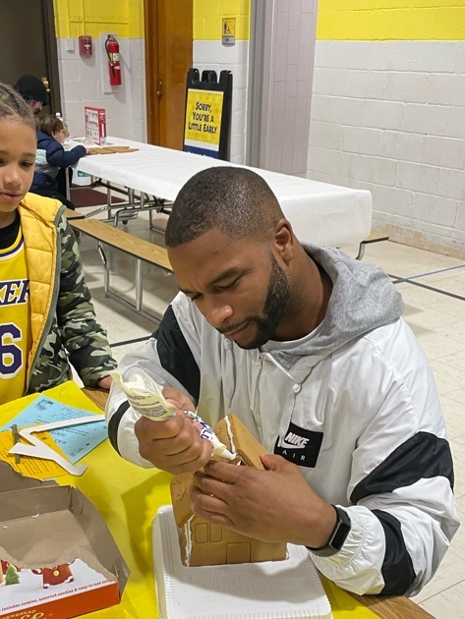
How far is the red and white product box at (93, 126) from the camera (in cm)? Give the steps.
Edges: (95, 106), (95, 145)
Physical span ~ 33.2 cm
Span in pixels = 145 - 106 = 39 px
Focal length ~ 700 px
Distance from the camera = focal length * physical span / span in pixels = 700 * 33.2 / 39 = 595.9 cm
